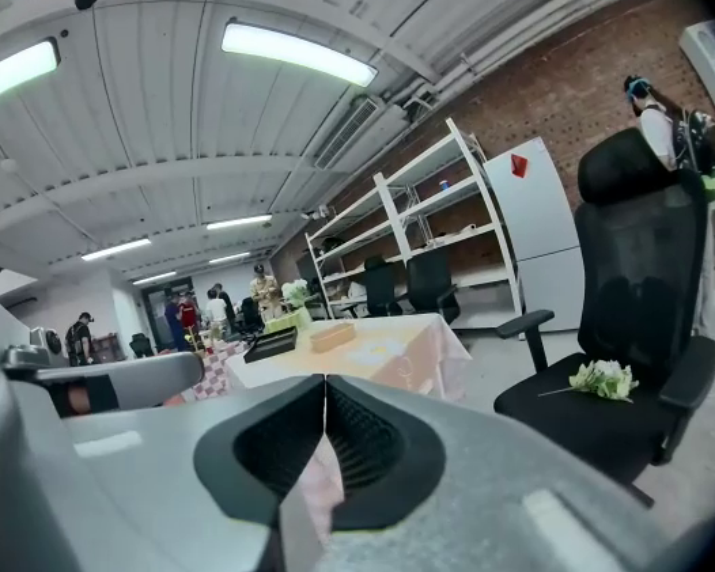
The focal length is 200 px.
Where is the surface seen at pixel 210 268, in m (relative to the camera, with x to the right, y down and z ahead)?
(-3.892, -0.436, 4.621)

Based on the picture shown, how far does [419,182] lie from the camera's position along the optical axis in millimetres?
2432

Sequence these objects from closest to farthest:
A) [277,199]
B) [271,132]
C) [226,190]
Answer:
[271,132]
[226,190]
[277,199]

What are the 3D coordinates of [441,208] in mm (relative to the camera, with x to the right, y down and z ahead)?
(1026, -917, 2348)

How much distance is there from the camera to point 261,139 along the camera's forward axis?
191.6 cm

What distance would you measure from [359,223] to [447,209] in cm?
151.3

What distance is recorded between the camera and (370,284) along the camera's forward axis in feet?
8.074

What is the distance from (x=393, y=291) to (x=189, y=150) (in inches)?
107.87

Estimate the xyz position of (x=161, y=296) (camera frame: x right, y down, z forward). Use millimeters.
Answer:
(-5038, 365, 3939)

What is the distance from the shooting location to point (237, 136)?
170.1 centimetres

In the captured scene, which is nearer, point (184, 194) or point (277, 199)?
point (184, 194)

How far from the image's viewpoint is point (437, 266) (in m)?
1.807

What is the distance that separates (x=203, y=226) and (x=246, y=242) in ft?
5.193

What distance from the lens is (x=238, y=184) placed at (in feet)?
8.519

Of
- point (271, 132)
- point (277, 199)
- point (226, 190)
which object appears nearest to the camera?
point (271, 132)

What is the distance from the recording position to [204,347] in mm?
1729

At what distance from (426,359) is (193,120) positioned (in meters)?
2.514

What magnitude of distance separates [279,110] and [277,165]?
2.640ft

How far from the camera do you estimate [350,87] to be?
4.905 ft

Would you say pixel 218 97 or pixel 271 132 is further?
pixel 271 132

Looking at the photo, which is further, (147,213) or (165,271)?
(165,271)

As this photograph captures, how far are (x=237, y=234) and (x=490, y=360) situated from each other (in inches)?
200.85

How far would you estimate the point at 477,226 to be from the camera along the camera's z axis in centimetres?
211.9
